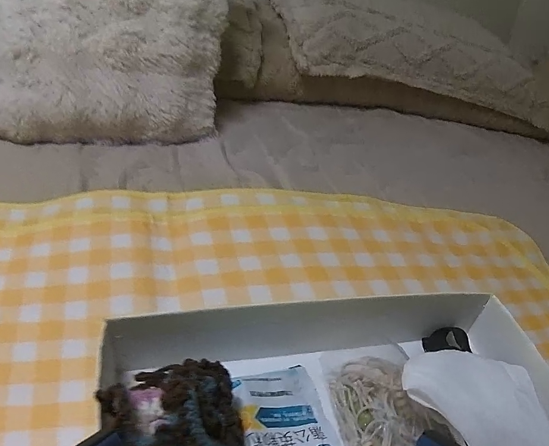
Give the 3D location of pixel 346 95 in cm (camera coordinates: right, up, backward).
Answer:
(13.8, 25.5, -84.2)

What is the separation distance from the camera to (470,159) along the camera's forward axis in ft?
2.52

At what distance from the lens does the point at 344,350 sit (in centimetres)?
33.1

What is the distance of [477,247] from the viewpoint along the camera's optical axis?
0.51m

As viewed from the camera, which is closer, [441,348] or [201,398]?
[201,398]

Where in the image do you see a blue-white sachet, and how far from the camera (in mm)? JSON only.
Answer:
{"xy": [290, 432], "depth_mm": 258}

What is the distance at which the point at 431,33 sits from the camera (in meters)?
0.89

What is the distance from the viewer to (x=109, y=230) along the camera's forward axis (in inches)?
16.05

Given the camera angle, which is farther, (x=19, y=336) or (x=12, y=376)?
(x=19, y=336)

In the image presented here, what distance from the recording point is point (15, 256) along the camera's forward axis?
14.33 inches

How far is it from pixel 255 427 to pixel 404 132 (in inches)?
26.73

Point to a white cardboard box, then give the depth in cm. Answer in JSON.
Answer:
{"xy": [300, 309], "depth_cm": 30.4}

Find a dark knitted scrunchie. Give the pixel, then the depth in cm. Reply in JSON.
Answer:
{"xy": [181, 432], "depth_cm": 19.7}

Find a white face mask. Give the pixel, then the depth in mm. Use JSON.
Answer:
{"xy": [477, 402], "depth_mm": 238}

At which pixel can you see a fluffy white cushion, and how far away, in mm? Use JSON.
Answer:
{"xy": [108, 34], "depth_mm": 534}

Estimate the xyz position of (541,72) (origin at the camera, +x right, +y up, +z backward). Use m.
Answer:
(0.815, 0.524, -1.158)

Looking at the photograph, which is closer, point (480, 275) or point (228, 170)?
point (480, 275)

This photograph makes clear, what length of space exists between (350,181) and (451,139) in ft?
1.23

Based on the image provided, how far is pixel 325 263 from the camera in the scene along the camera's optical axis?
421 millimetres

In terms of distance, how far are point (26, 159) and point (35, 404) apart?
38.7 cm

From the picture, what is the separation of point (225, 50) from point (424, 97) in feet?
1.39

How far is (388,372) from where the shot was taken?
0.28 m
